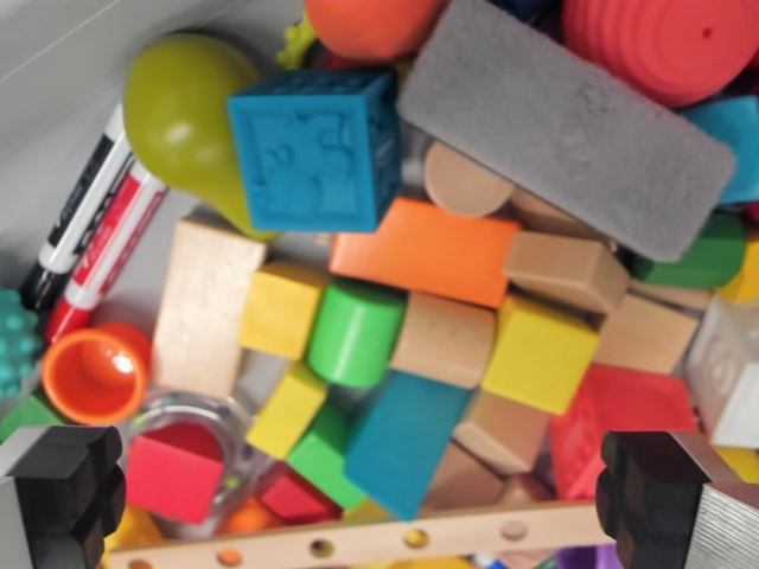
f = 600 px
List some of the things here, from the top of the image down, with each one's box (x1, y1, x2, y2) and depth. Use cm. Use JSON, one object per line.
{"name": "gray felt eraser", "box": [400, 0, 735, 261], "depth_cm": 22.8}
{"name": "green pear toy", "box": [123, 33, 279, 241], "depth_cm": 23.7}
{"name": "blue square toy block", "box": [228, 70, 402, 232], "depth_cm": 22.9}
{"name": "red marker", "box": [46, 160, 167, 343], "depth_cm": 29.4}
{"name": "orange rectangular block", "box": [331, 198, 521, 308], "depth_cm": 29.8}
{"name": "yellow wooden block", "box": [238, 262, 329, 359], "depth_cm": 29.7}
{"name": "green cylinder block", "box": [308, 280, 406, 388], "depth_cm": 29.5}
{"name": "yellow wooden block", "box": [481, 294, 599, 414], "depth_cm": 29.2}
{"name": "orange rectangular block", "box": [593, 294, 699, 375], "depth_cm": 30.6}
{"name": "orange plastic cup", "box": [43, 322, 151, 424], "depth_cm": 33.2}
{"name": "yellow wooden block", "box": [247, 362, 327, 460], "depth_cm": 29.8}
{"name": "blue square toy block", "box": [344, 373, 471, 520], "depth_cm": 31.1}
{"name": "orange rectangular block", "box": [454, 390, 550, 475], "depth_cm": 32.6}
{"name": "orange rectangular block", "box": [422, 443, 504, 512], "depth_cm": 33.6}
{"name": "wooden strip with holes", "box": [108, 501, 611, 569], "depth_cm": 30.1}
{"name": "yellow wooden block", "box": [101, 506, 164, 569], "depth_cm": 33.7}

